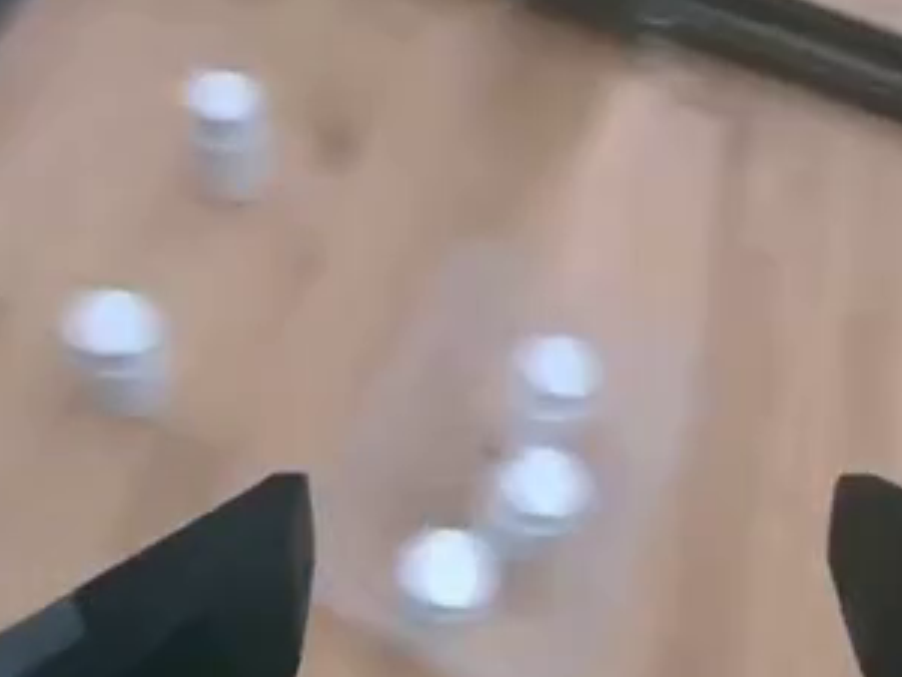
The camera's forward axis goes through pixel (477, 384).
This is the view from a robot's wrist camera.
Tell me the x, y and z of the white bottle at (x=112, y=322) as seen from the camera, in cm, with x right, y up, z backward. (-17.0, 2.6, -45.0)
